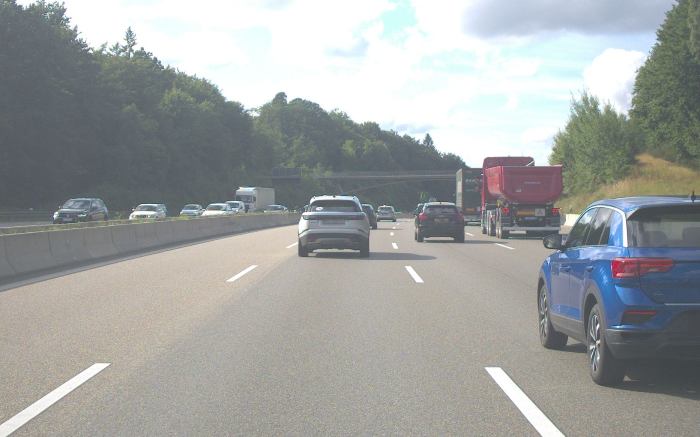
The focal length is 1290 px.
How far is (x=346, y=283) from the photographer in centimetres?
2315

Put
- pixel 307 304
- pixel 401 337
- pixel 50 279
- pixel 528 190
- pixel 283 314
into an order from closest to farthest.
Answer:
pixel 401 337 → pixel 283 314 → pixel 307 304 → pixel 50 279 → pixel 528 190

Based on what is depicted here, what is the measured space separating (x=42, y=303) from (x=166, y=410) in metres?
9.77

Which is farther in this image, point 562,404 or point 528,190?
point 528,190

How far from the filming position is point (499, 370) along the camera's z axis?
11437mm

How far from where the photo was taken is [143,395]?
9993 mm

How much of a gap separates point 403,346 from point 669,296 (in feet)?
16.6

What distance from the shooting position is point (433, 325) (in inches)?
615

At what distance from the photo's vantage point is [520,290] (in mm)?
21473

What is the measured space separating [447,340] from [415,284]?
9.02 metres

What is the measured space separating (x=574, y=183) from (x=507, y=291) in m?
30.2

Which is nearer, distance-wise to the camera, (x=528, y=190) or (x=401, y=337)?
(x=401, y=337)

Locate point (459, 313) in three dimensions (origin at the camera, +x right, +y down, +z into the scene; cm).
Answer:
(147, 128, 1736)

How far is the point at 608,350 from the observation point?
400 inches

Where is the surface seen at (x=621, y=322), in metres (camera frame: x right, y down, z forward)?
(2.03, 0.77, 9.63)

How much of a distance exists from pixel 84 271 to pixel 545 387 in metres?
17.6

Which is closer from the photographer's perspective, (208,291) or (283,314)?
(283,314)

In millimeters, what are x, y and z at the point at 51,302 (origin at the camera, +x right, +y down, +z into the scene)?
(-4334, 1218, 18689)

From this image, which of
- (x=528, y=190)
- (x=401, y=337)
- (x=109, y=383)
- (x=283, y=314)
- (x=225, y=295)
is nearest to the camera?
(x=109, y=383)

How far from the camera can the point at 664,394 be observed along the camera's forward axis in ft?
28.7

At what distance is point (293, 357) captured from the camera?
12.4m

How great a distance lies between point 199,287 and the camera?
2206 cm

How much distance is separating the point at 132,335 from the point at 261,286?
789 centimetres
